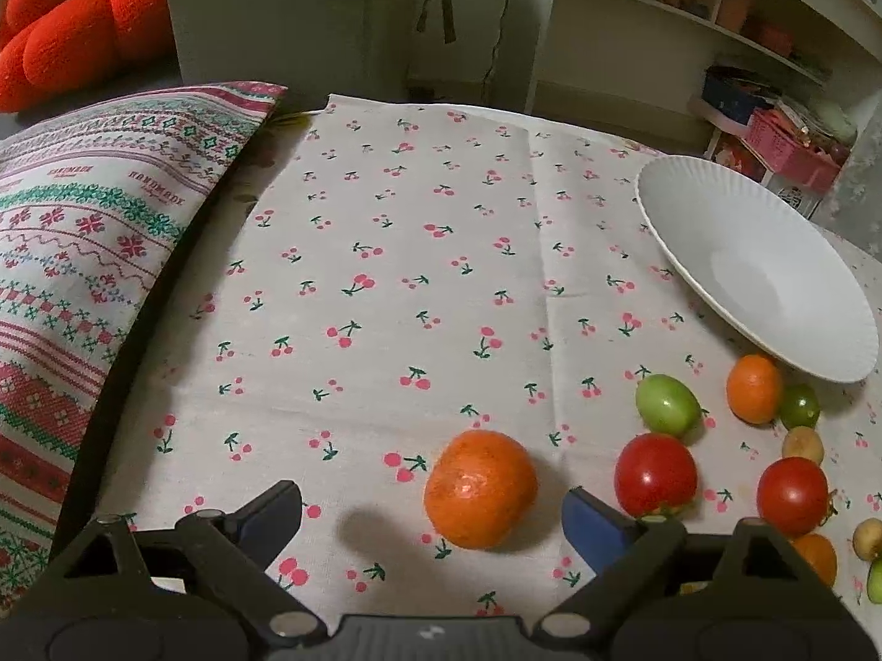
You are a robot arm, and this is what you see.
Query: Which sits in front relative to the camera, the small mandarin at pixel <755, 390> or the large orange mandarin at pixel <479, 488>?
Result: the large orange mandarin
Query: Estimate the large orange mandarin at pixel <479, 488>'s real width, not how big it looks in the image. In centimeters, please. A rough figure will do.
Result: roughly 4 centimeters
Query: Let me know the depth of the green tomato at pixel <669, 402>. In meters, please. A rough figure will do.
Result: roughly 0.19 meters
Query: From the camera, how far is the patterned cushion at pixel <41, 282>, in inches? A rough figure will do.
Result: roughly 6 inches
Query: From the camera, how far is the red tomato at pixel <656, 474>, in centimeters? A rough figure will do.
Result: roughly 16 centimeters
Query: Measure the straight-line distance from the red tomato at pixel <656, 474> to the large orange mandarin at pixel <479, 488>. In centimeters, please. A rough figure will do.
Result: roughly 7 centimeters
